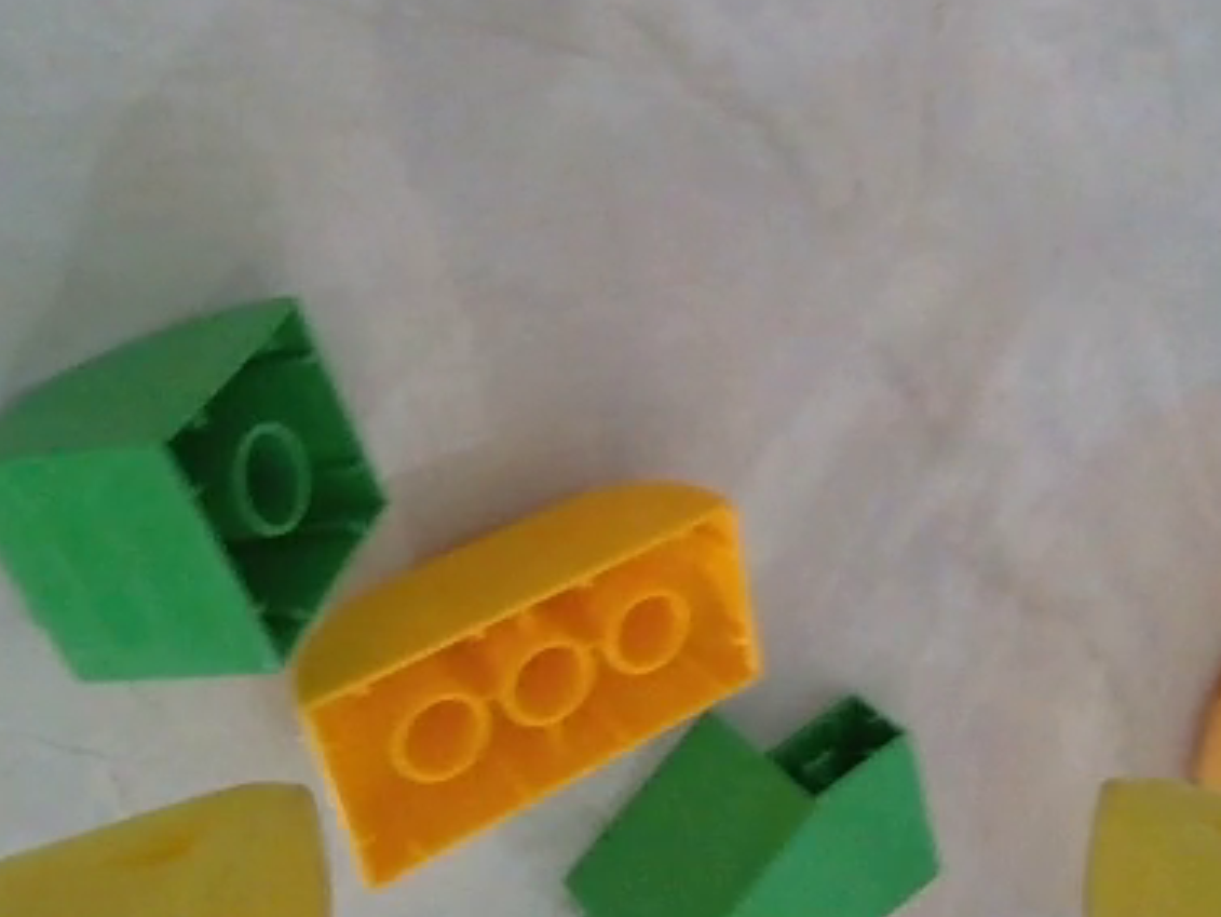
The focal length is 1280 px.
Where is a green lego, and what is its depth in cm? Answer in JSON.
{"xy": [176, 494], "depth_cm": 12.6}
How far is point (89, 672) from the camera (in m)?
0.146
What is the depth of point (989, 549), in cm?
25.0
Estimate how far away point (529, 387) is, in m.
0.184
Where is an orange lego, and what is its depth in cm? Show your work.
Pixel: (513, 662)
Endpoints: (323, 765), (736, 542)
Span in pixels = √((736 - 323)² + (765 - 542)²) = 469 px
Physical span ≈ 6.3 cm
Distance = focal length × physical span / span in pixels = 1280 × 6.3 / 469 = 17.2 cm
